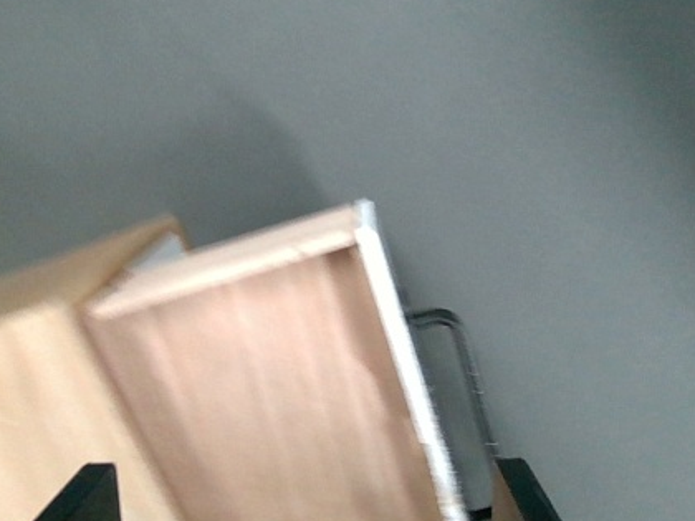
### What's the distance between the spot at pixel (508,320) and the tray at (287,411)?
0.218 meters.

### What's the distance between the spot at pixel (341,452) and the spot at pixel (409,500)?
0.066 meters.

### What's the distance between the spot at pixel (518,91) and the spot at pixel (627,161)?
0.106 meters.

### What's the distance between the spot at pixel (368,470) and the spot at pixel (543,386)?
0.198 meters.

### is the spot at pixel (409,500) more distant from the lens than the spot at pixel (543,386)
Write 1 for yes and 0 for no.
0

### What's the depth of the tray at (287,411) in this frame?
0.465 meters.

